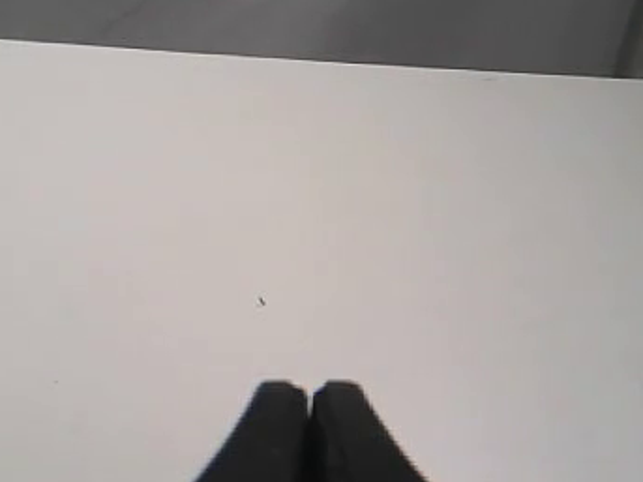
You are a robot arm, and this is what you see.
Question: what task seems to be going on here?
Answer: can't tell, no clear task in view

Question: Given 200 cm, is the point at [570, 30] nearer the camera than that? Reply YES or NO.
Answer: YES

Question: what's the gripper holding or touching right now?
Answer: nothing that i can see

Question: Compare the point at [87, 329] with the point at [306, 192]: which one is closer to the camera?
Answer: the point at [87, 329]

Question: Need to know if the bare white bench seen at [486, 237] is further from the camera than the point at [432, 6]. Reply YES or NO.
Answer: NO

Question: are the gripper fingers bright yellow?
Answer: no, they're black

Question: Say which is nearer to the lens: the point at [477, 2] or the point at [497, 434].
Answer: the point at [497, 434]

